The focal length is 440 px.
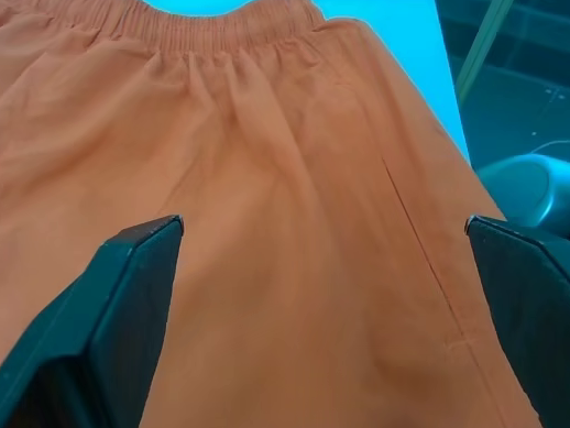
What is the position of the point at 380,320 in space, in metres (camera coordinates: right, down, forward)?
(0.036, 0.041, 0.166)

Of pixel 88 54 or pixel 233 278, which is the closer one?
pixel 233 278

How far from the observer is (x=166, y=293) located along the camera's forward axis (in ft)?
0.31

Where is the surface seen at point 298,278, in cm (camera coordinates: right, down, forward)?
(0.5, 2.6, 17.6)

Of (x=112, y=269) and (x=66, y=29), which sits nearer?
(x=112, y=269)

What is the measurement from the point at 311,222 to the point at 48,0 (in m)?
0.23

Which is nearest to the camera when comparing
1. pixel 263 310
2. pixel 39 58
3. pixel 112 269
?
pixel 112 269

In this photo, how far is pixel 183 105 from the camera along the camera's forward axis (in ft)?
0.76

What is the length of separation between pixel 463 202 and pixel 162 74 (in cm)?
17.6

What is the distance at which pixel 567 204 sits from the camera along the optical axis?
0.34 metres

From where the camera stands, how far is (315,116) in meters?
0.22

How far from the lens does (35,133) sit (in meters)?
0.22

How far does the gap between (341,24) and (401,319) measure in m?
0.17

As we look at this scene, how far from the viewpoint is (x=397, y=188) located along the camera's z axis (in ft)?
0.64

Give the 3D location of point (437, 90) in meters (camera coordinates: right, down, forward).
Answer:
(0.091, -0.074, 0.258)

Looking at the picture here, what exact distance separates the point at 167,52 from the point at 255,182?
11.4 centimetres

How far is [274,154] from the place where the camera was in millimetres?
205

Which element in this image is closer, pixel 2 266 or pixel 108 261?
pixel 108 261

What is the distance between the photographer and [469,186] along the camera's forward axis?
188mm

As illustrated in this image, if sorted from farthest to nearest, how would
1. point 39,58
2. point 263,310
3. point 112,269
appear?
point 39,58
point 263,310
point 112,269

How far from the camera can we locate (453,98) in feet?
0.84

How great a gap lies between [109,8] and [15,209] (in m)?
0.14

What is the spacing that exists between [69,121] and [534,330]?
9.01 inches
